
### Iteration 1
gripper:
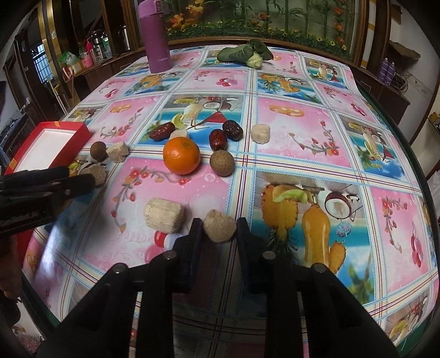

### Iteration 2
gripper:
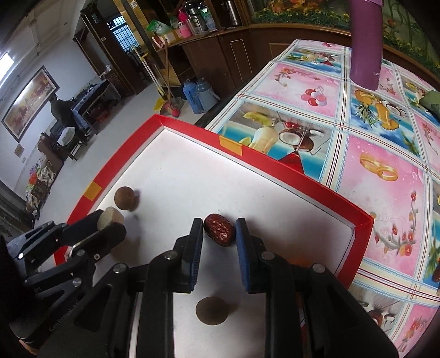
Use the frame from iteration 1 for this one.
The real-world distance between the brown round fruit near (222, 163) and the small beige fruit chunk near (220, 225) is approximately 5.4 cm.
